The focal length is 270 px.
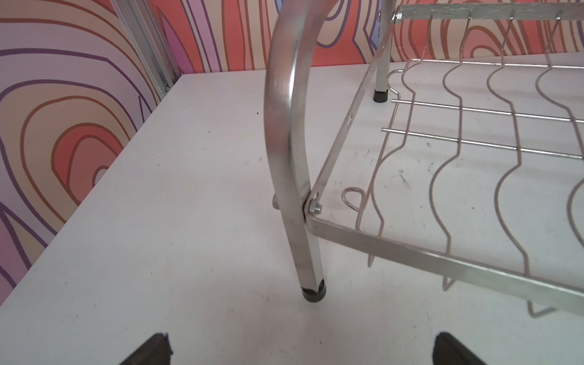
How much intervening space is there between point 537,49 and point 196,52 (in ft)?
1.634

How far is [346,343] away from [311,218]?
8.9cm

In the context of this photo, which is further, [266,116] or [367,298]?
[367,298]

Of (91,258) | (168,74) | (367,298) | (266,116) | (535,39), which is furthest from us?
(168,74)

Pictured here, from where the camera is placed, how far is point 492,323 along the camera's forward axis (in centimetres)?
15.2

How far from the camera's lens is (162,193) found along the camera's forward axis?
0.268 m

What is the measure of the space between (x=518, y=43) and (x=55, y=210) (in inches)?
24.13

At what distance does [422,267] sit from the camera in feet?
0.339

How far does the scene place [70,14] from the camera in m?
0.332

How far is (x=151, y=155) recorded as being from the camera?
31.0 centimetres

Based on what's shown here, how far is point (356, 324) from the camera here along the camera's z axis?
163 mm

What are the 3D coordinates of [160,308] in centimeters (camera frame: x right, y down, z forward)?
(-9.2, 8.4, 19.0)

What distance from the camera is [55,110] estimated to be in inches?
12.38

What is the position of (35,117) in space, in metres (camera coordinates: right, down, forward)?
(-0.267, -0.063, 0.296)

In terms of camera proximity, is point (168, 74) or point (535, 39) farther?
point (168, 74)

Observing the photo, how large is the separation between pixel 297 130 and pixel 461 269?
0.253 ft

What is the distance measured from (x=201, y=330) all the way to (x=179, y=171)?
160 millimetres

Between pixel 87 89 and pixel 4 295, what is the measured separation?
22.8 cm

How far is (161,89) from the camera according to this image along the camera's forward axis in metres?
0.470

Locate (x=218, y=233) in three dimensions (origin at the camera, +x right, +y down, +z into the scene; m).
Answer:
(-0.061, 0.040, 0.226)

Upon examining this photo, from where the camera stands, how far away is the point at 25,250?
0.931 feet

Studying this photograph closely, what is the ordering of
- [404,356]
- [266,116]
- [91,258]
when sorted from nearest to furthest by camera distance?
[266,116]
[404,356]
[91,258]
